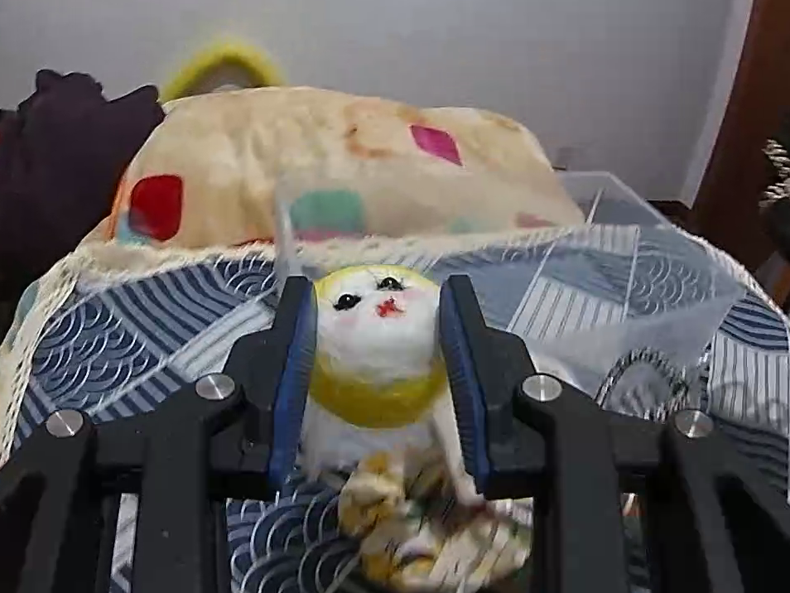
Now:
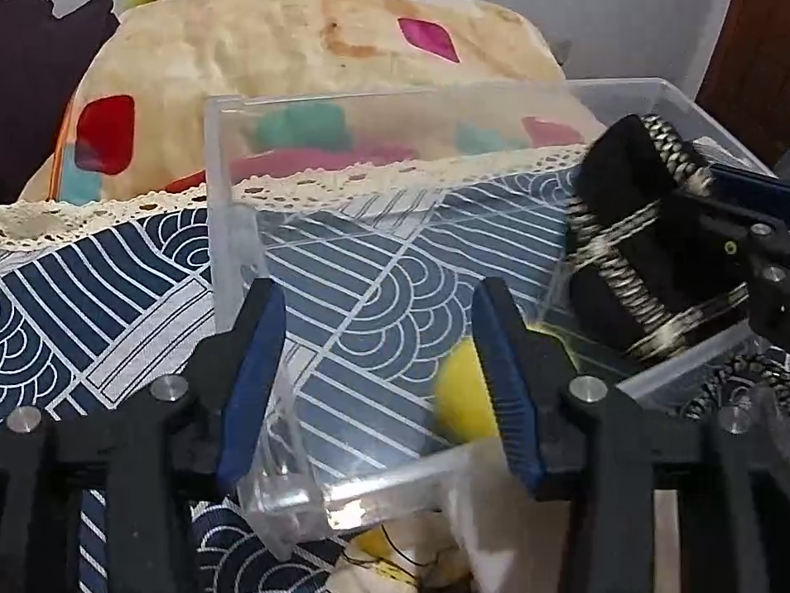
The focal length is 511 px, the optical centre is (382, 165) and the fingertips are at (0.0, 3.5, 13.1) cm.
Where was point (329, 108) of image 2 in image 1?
[348, 197]
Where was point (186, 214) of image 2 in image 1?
[246, 262]
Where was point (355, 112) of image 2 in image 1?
[371, 202]
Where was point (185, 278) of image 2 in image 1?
[245, 303]
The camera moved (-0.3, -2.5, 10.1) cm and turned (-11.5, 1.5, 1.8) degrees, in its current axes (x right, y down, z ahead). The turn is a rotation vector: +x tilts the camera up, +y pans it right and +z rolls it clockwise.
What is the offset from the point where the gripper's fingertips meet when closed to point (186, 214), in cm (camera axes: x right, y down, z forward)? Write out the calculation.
Same point in image 1: (246, 262)
Lens distortion: small
Corrected for the turn = (246, 262) rotated by (11.5, -1.5, -1.8) degrees = (236, 163)
Shift in y = 163 - 214 = -51 px
Pixels from centre = 163 - 165 = -2 px
Depth = (focal length · move down - pixels from centre · move ahead) / shift = (511 · (-2.5) - (-2) · 10.1) / (-51) = (-1277.5 - (-20.2)) / (-51) = -1257.3 / (-51) = 24.7 cm
Right of the camera ≈ -10.0 cm
Down from the camera ≈ 2.5 cm
Offset = (right, down, depth) - fingertips = (-10.0, 2.5, 24.7) - (0.0, 3.5, 13.1) = (-10.0, -1.0, 11.6) cm
Is that point where the fingertips would close? no
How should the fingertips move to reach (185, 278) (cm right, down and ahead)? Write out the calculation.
Same point in image 1: (245, 303)
Lens distortion: large, but it mostly cancels out here
Corrected for the turn = (245, 303) rotated by (11.5, -1.5, -1.8) degrees = (238, 202)
Shift in y = 202 - 278 = -76 px
Pixels from centre = 202 - 165 = 37 px
Depth = (focal length · move down - pixels from centre · move ahead) / shift = (511 · (-2.5) - 37 · 10.1) / (-76) = (-1277.5 - 373.7) / (-76) = -1651.2 / (-76) = 21.7 cm
Right of the camera ≈ -9.0 cm
Down from the camera ≈ 5.2 cm
Offset = (right, down, depth) - fingertips = (-9.0, 5.2, 21.7) - (0.0, 3.5, 13.1) = (-9.0, 1.7, 8.6) cm
Is that point where the fingertips would close? no
